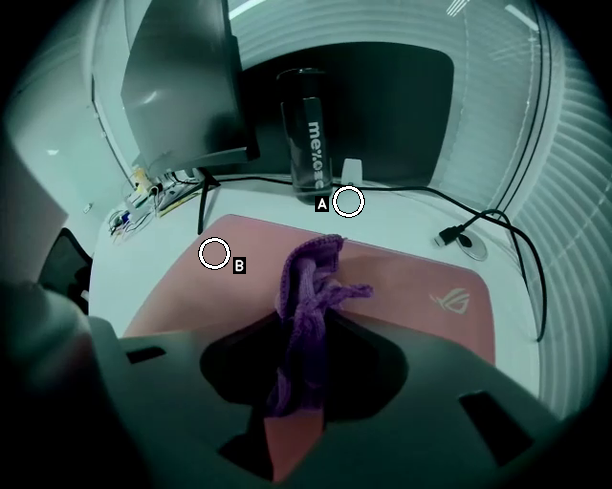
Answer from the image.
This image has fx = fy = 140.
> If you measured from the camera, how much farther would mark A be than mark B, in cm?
approx. 4.7 cm
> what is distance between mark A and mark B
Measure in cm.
approx. 24.1 cm
